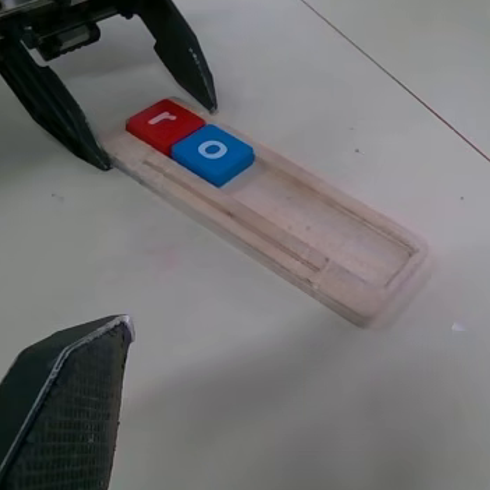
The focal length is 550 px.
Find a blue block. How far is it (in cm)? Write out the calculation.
Position in the image: (211, 154)
Opposite edges: (185, 137), (241, 171)
Apparent span = sqrt((241 - 185)^2 + (171 - 137)^2) = 66 px
Actual span: about 3.4 cm
Depth = focal length * actual span / apparent span = 550 * 3.4 / 66 = 28.3 cm
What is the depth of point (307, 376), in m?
0.214
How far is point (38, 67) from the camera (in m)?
0.262
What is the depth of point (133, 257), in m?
0.243
